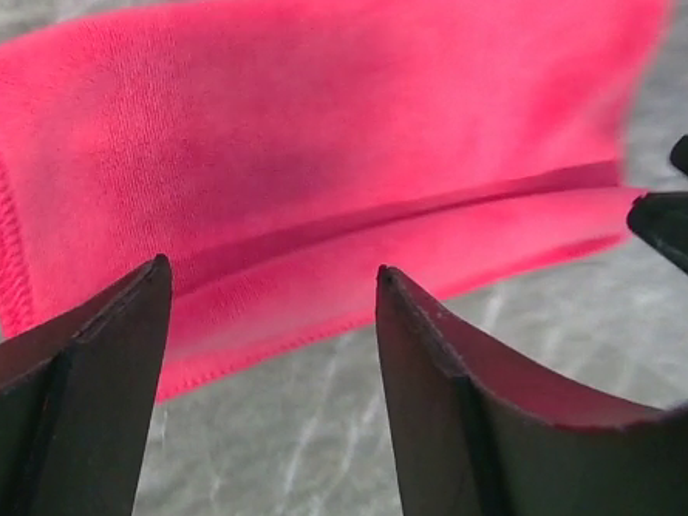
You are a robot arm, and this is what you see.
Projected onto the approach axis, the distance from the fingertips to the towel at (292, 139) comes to 3.2 in.
